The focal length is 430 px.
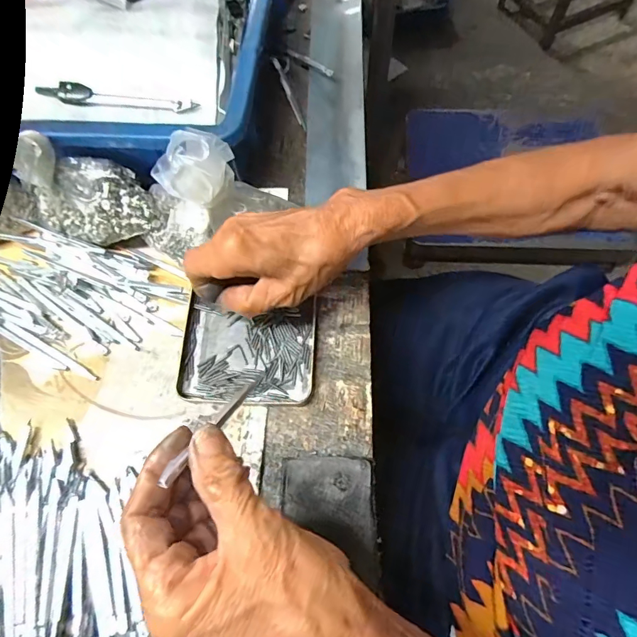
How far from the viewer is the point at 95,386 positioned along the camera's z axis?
31.9cm

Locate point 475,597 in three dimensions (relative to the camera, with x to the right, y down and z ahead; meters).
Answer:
(0.109, 0.194, 0.298)

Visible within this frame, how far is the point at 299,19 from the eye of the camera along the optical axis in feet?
1.524

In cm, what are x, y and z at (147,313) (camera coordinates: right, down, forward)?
(-13.3, -0.4, 33.5)

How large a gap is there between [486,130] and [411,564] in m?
1.058

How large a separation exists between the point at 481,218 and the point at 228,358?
205mm

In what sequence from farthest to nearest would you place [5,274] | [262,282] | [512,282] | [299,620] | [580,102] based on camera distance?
[580,102] → [512,282] → [5,274] → [262,282] → [299,620]

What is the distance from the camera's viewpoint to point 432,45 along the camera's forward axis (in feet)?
4.474

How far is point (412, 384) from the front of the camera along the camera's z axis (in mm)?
419

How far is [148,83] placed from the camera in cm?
31.6

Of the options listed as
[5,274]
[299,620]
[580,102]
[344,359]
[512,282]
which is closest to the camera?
[299,620]

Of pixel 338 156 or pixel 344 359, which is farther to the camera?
pixel 338 156

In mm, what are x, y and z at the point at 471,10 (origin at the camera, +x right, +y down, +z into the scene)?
(508, -1022, 1424)

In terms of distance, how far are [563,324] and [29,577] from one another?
0.368 meters

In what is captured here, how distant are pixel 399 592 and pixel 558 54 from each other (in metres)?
1.671

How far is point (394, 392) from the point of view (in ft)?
1.378

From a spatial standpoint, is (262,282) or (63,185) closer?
(262,282)

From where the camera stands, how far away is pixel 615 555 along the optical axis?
0.690ft

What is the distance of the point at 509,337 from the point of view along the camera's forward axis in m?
0.397

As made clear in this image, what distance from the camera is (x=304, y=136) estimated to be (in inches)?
15.66

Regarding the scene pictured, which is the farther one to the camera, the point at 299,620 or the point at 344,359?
the point at 344,359

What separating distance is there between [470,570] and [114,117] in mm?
419

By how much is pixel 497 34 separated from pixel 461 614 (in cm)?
163.4
